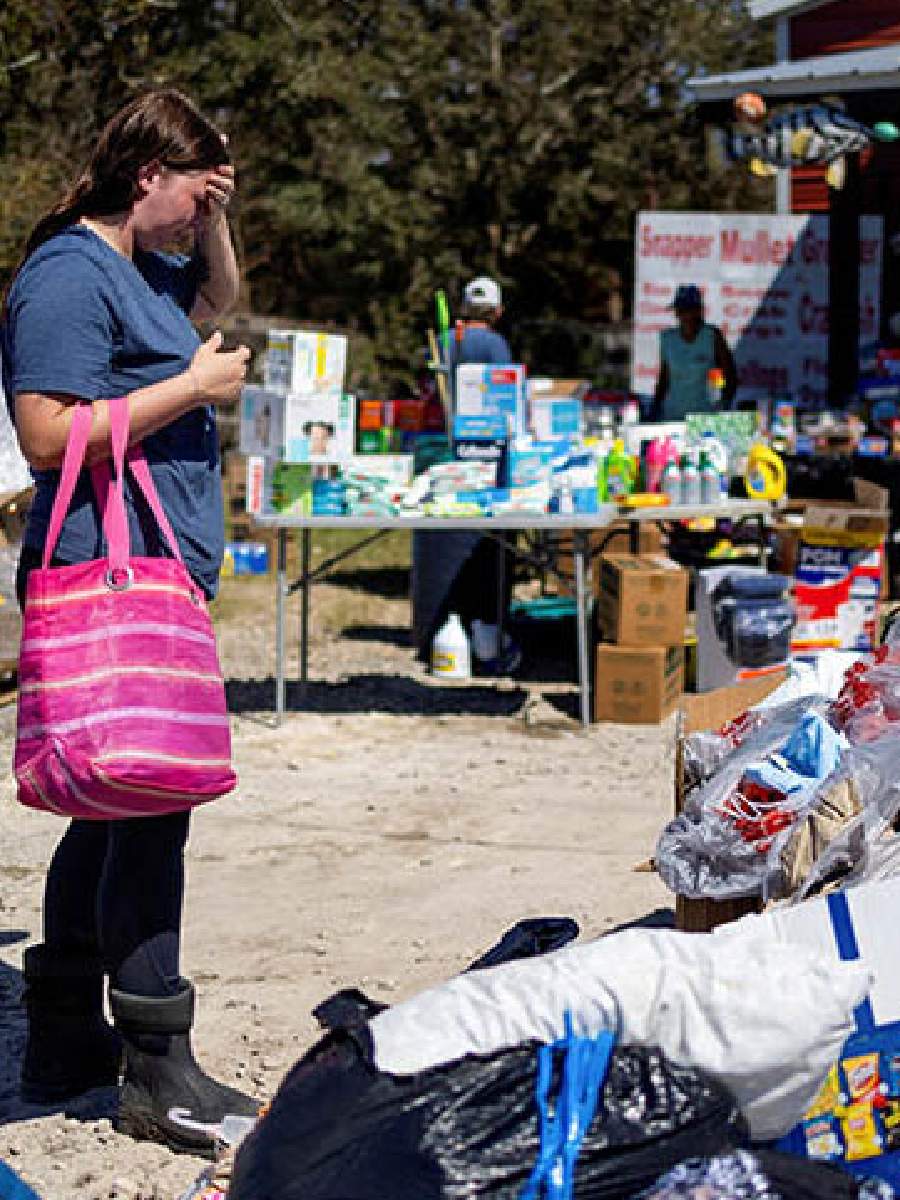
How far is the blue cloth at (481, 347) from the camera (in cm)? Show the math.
Opposite edges: (449, 353), (512, 353)
Actual size ≈ 31.5 cm
Size in pixels = 512 - 449 = 63 px
Focal length ≈ 1770 px
Depth = focal length × actual size / size in pixels = 1770 × 31.5 / 63 = 885.0 cm
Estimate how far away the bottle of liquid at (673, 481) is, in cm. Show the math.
Opposite edges: (672, 457), (672, 505)
Actual size ≈ 22.4 cm
Size in pixels = 505 - 457 = 48 px
Depth = focal length × actual size / size in pixels = 1770 × 22.4 / 48 = 826.0 cm
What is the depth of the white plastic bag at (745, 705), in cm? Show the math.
Opposite edges: (674, 770), (818, 672)
Actual size ≈ 40.5 cm
Size in pixels = √((818 - 674)² + (770 - 672)²) = 174 px
Depth = focal length × actual size / size in pixels = 1770 × 40.5 / 174 = 412.0 cm
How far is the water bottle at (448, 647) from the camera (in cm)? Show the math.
Opposite edges: (452, 613), (452, 681)
Actual size ≈ 32.9 cm
Size in pixels = 681 - 613 = 68 px
Depth = focal length × actual size / size in pixels = 1770 × 32.9 / 68 = 856.4 cm
